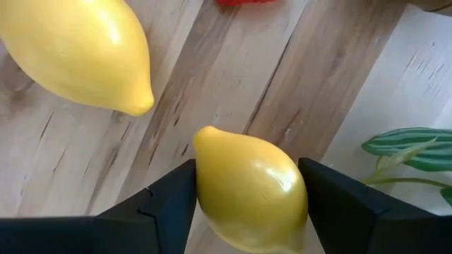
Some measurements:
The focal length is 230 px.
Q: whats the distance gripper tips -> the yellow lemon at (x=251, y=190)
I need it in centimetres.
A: approximately 3.0 cm
